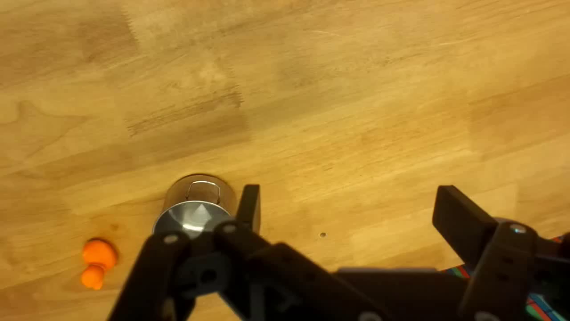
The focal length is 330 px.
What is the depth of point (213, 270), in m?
0.114
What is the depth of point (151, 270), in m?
0.092
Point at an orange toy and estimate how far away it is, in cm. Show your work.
Position in the image: (99, 254)
Edge pixels: (98, 289), (100, 240)
Apparent size = sqrt((100 - 98)^2 + (289 - 240)^2) = 49 px
True size: about 6.0 cm
Distance from the camera = focal length * true size / apparent size = 330 * 6.0 / 49 = 40.4 cm
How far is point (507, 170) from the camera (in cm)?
47.9
